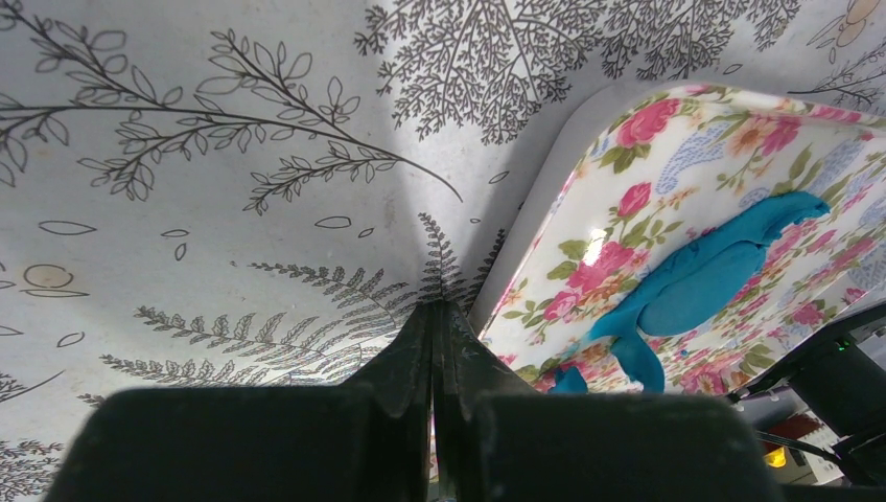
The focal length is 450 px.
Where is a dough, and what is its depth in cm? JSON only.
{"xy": [710, 283], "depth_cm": 18.8}
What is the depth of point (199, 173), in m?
0.09
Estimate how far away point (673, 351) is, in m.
0.27
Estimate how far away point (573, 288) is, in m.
0.17
